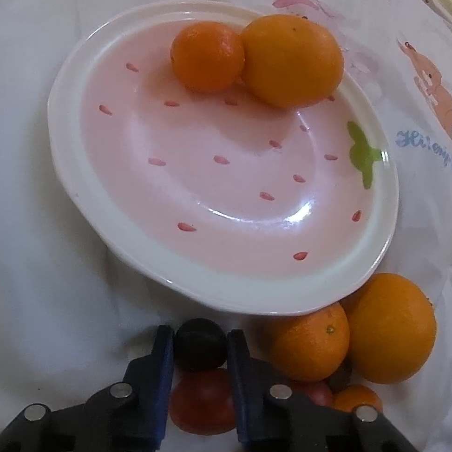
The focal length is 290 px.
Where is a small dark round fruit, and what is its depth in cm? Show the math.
Pixel: (201, 343)
Opposite edges: (200, 318), (200, 370)
Size in pixels = 370 - 318 = 52 px
True size ≈ 2.2 cm
Depth = focal length · true size / size in pixels = 290 · 2.2 / 52 = 12.3 cm
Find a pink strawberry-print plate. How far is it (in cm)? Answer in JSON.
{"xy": [252, 208], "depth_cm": 14.3}
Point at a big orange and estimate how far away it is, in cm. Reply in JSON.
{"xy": [307, 347], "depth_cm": 11.3}
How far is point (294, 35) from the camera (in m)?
0.11
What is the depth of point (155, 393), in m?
0.08
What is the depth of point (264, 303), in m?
0.11
